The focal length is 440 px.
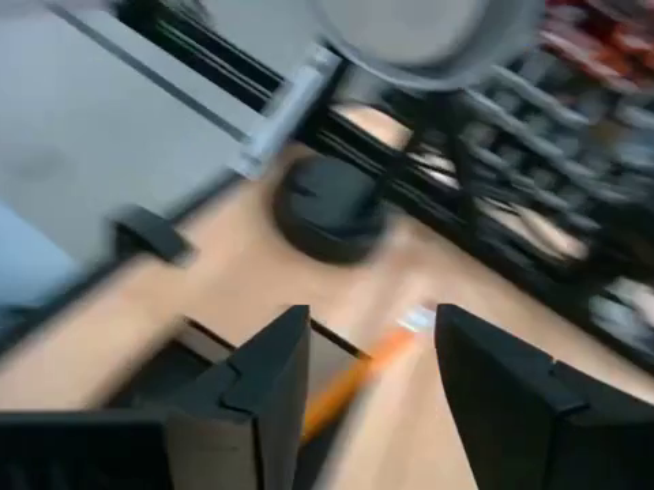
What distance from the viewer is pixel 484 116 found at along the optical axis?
1.931 metres

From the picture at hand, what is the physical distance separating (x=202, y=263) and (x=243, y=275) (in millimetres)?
33

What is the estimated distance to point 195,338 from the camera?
0.299 metres

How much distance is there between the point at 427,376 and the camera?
14.12 inches

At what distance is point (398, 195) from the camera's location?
49.2 centimetres

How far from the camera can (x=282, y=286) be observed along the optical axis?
36.0cm

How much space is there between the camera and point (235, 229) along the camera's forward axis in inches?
14.97

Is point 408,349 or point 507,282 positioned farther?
point 507,282

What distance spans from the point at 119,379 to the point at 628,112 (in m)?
2.006

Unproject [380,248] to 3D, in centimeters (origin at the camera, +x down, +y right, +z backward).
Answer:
(0.3, 5.4, -44.1)

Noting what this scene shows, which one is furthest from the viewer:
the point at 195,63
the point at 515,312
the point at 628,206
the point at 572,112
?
the point at 572,112

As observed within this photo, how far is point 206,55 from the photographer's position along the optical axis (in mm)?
519

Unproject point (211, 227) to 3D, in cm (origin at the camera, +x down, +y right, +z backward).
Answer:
(-1.4, -9.7, -37.1)

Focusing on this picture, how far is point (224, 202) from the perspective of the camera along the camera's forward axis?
1.301 feet

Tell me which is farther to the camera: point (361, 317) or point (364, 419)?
point (361, 317)

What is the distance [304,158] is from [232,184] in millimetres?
77

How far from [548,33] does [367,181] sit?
172.4 cm
